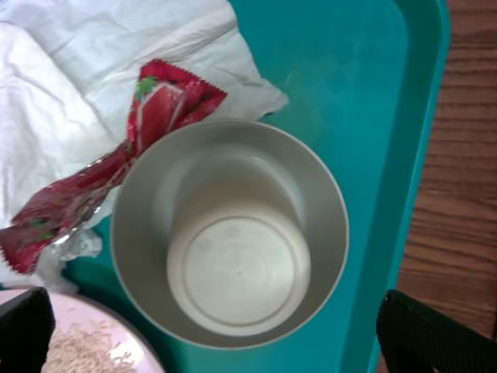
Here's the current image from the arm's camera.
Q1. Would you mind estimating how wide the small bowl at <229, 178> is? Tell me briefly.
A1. Around 12.0 cm across.

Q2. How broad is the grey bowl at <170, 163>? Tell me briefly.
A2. 12.0 cm

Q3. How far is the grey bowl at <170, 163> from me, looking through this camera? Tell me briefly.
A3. I'd say 18.8 cm.

